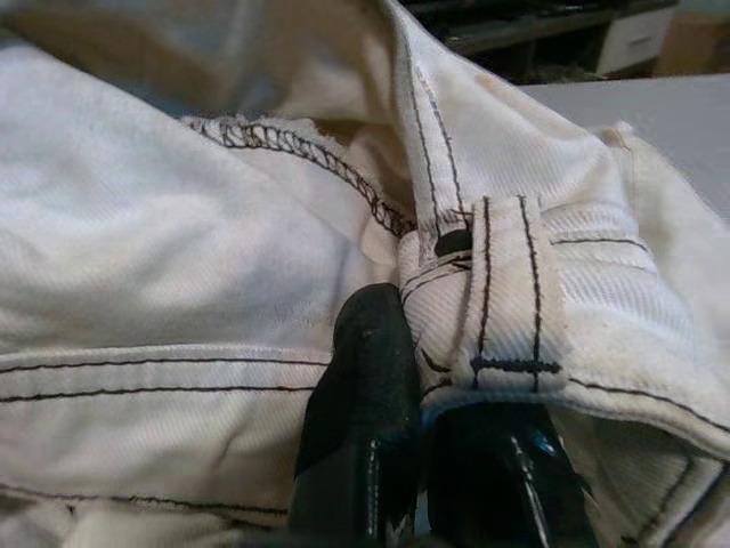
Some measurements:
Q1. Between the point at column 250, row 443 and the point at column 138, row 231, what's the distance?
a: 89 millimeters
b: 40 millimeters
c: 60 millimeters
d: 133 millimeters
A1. b

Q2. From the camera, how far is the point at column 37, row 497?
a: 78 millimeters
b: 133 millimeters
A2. a

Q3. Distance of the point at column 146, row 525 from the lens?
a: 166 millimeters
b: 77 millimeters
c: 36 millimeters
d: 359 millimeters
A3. b

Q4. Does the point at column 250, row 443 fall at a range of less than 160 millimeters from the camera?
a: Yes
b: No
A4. a

